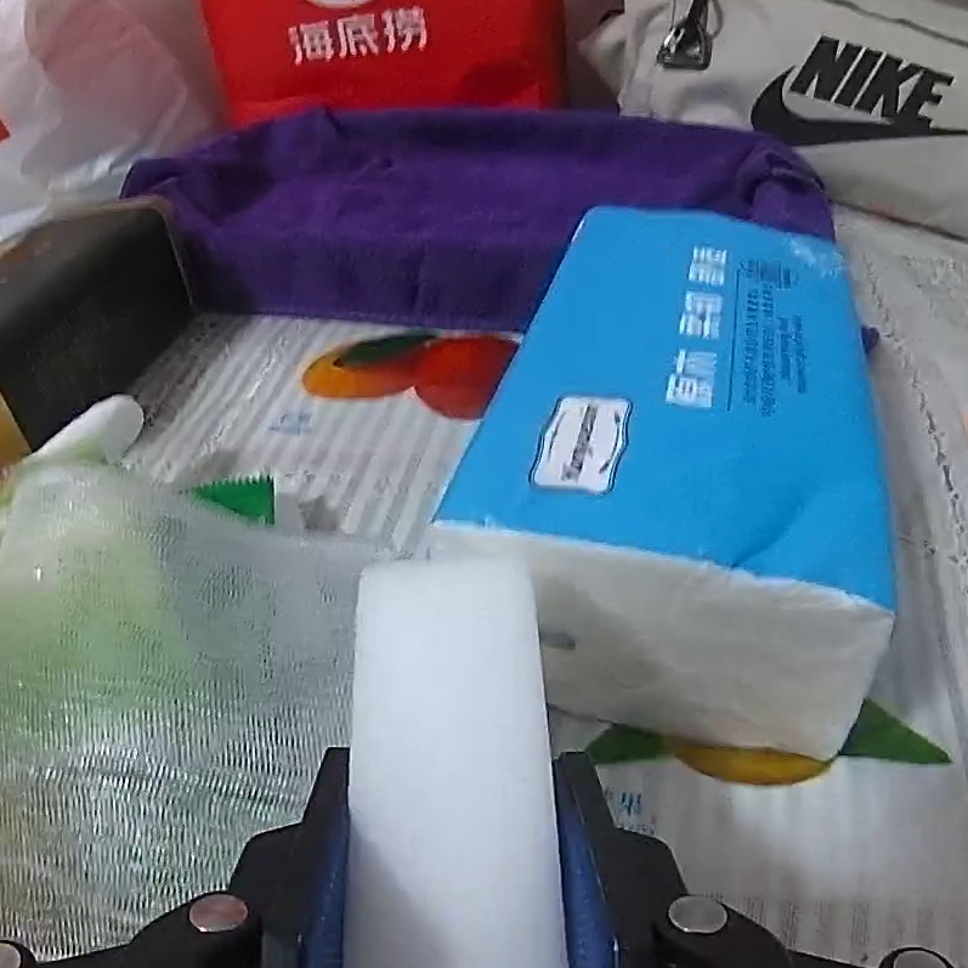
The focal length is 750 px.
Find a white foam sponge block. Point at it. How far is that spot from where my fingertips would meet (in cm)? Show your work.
Where the fingertips would meet: at (464, 788), depth ≈ 12.9 cm
White foam sponge block: at (452, 943), depth ≈ 8.9 cm
Ahead = object depth - fingertip depth = 8.9 - 12.9 = -4.0 cm
Right of the fingertips ≈ -0.2 cm
Down from the fingertips ≈ 1.0 cm
Distance = √(ahead² + right² + down²) = √((-4.0)² + (-0.2)² + 1.0²) = 4.1 cm
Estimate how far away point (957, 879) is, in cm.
12.7
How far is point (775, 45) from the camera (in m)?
0.314
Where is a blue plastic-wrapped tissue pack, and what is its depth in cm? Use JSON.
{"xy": [674, 449], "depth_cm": 13.7}
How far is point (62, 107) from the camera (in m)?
0.373
